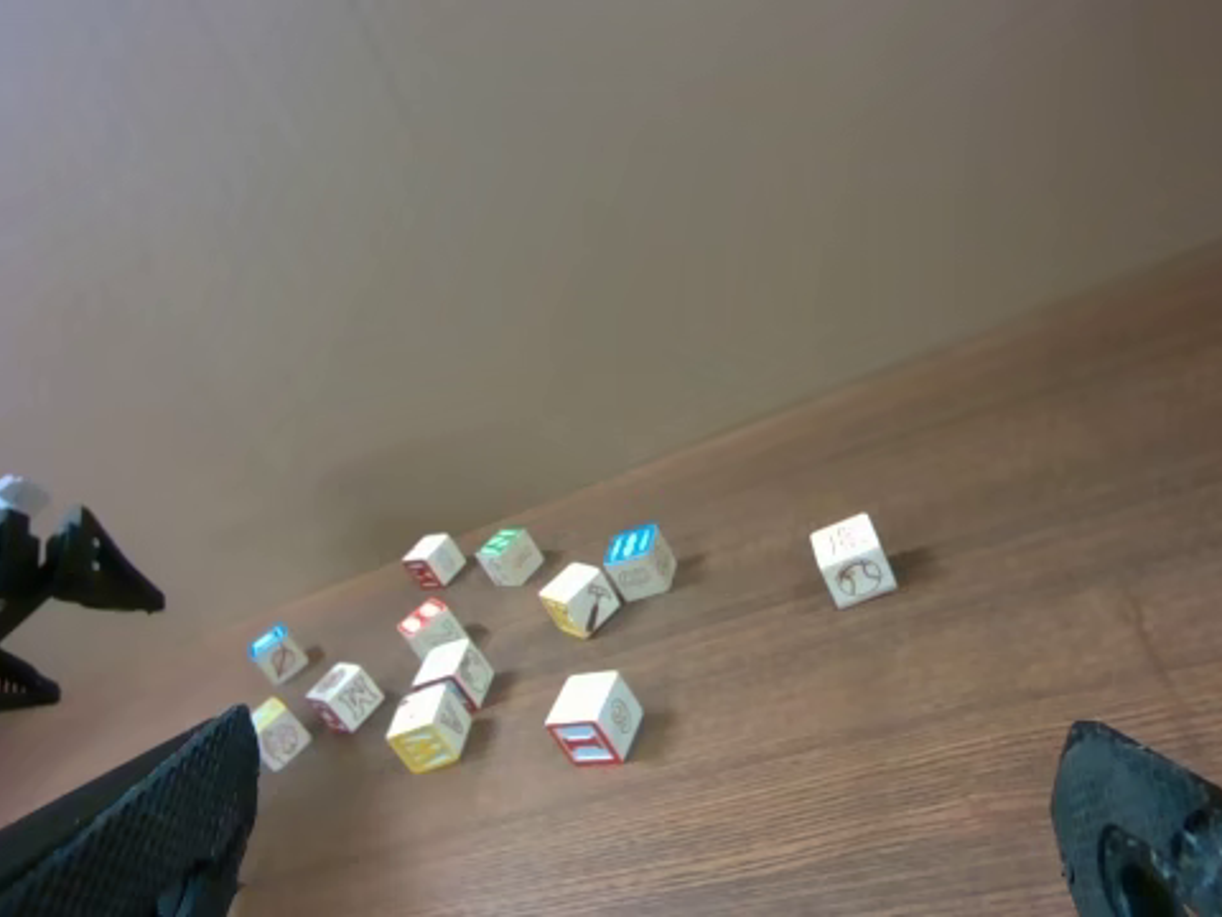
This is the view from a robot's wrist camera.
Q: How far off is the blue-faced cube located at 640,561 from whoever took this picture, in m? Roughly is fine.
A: 0.47 m
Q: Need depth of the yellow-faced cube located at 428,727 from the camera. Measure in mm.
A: 423 mm
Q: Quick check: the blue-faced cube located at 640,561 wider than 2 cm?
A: yes
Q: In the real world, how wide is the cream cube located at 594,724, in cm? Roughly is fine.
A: 4 cm
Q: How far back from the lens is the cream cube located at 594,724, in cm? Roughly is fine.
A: 36 cm
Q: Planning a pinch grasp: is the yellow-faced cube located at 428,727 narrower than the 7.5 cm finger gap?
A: yes
